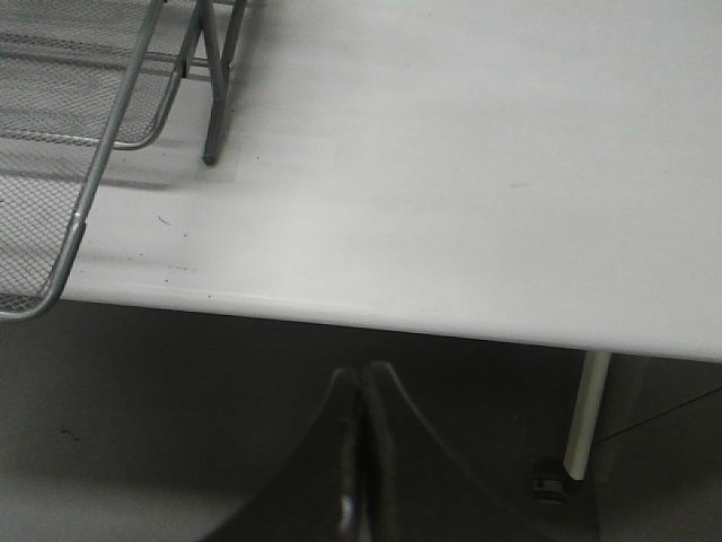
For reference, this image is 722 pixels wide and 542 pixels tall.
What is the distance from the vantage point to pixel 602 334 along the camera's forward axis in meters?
0.388

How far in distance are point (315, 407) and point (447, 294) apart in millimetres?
744

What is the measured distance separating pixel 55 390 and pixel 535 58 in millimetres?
1019

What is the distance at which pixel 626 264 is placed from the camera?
0.415 metres

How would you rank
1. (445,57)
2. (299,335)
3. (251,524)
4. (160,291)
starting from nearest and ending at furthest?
(251,524), (160,291), (445,57), (299,335)

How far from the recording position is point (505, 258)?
41.1 cm

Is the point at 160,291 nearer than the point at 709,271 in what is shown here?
Yes

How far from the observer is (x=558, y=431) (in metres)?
1.068

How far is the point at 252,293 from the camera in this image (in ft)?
1.264

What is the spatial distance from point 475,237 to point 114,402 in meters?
0.892

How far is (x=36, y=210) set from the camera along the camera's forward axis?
40.5 centimetres

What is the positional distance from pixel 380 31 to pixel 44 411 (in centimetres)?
94.8

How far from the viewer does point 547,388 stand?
1101mm

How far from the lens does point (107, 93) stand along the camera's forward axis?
1.473ft

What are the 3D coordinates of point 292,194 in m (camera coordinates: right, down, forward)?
(-0.050, -0.048, 0.426)

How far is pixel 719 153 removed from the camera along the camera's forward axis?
0.474 metres

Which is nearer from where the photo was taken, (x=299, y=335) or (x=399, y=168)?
(x=399, y=168)

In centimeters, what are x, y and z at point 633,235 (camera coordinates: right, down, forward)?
(21.1, -1.7, 42.8)

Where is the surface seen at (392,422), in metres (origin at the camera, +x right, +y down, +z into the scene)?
(0.005, 0.026, 0.087)

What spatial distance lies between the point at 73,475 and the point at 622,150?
1.022m

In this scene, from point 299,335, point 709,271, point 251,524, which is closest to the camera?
point 251,524

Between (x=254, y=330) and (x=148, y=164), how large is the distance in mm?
642
